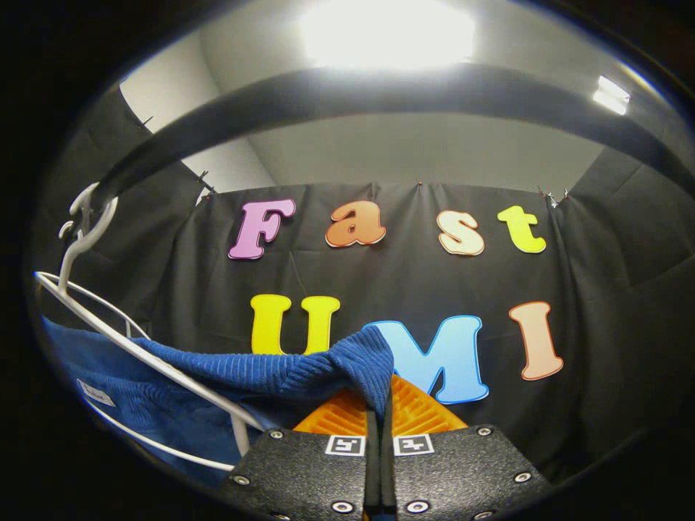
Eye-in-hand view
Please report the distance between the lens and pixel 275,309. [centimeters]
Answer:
About 79.4 centimetres.
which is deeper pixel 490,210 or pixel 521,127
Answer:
Pixel 521,127.
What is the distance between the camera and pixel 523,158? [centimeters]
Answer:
About 190.3 centimetres.
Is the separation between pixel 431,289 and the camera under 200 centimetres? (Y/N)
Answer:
Y.
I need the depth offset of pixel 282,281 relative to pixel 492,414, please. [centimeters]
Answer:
About 41.3 centimetres.
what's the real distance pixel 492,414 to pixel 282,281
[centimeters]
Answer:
About 89.4 centimetres.
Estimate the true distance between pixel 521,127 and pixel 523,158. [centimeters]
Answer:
About 50.2 centimetres.
